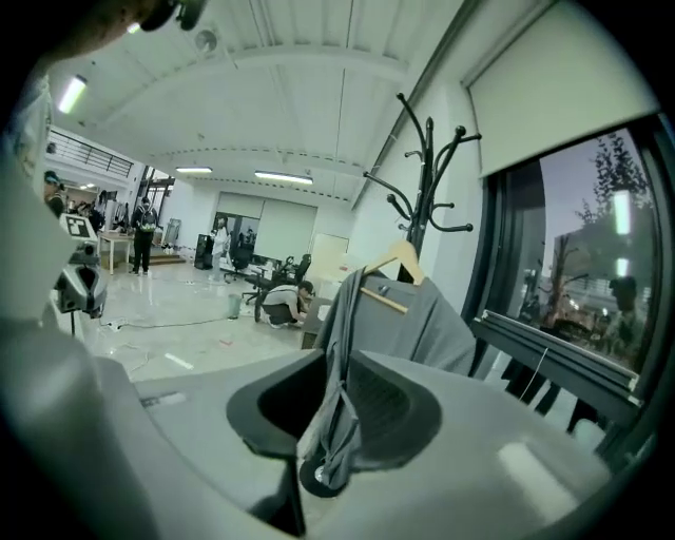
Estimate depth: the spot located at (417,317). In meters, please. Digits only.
0.29

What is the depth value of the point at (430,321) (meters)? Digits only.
0.26

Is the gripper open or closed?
Mostly closed, it appears

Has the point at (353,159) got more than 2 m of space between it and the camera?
yes

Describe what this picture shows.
A wide-angle view from a gripper shows a grey garment on a wooden hanger in front of a black coat rack, in a large bright room with several people and a window on the right.

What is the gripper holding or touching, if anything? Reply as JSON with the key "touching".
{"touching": "grey garment"}

